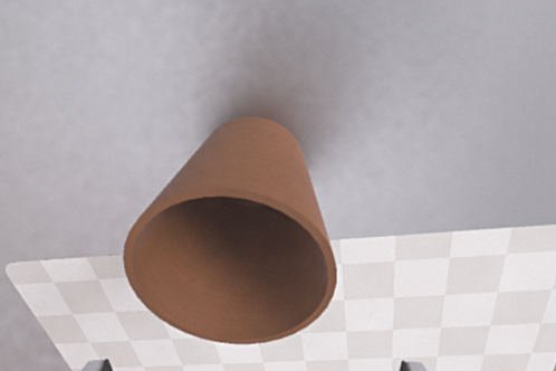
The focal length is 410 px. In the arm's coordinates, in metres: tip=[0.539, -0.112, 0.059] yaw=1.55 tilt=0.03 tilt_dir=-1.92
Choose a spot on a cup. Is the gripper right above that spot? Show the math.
Cup: pixel (236, 243)
Spot straight below the gripper: (276, 167)
Gap right in the picture ≈ -0.018 m
Gap up in the picture ≈ -0.026 m
Picture right, in the arm's axes = (cos(yaw), sin(yaw)) = (cos(1.55), sin(1.55)) = (0.021, 1.000)
Picture up, in the arm's axes = (-sin(yaw), cos(yaw)) = (-1.000, 0.021)
Move = gap right · picture right + gap up · picture up = -0.018 · (0.021, 1.000) + (-0.026) · (-1.000, 0.021) = (0.026, -0.019) m
Goal = tip + move = (0.539, -0.112) + (0.026, -0.019) = (0.565, -0.131) m
Length of the move = √(0.026² + (-0.019)²) = 0.032 m
Lined up (within 0.02 m)? 0.032 ≥ 0.02, so no
